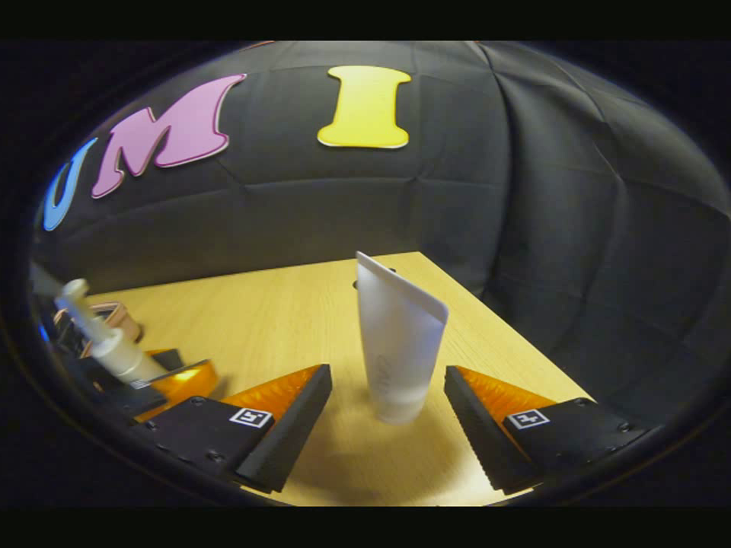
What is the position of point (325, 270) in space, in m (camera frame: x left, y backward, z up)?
(0.077, -0.457, 0.008)

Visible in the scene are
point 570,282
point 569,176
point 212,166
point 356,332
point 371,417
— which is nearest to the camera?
point 371,417

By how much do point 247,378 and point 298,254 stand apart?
0.32 m

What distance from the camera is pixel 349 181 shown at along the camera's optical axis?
41.4 cm

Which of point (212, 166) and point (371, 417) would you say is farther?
point (212, 166)

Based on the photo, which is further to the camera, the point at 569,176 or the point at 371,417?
the point at 569,176

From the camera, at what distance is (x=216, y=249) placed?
0.42m

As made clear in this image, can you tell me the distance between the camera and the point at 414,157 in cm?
41.5

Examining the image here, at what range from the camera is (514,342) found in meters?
0.23

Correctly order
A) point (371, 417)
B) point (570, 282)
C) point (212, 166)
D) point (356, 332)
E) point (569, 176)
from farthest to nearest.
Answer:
point (570, 282)
point (569, 176)
point (212, 166)
point (356, 332)
point (371, 417)

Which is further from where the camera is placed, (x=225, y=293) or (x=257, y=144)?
(x=225, y=293)

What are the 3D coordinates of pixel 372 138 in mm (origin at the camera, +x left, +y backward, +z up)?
(-7, -375, 282)

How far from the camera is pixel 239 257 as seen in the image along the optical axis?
0.45 metres

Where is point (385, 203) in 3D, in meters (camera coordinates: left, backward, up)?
(-0.038, -0.459, 0.159)

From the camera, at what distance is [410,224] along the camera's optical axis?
1.638 ft

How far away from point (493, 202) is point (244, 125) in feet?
1.92

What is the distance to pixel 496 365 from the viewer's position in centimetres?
20.5

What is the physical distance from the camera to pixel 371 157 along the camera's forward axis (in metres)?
0.40

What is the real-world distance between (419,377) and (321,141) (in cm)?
42.0

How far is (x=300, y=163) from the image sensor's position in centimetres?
37.0

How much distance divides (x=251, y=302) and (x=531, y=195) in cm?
67.6

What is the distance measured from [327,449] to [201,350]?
222 millimetres

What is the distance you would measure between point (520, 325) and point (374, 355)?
2.279 feet
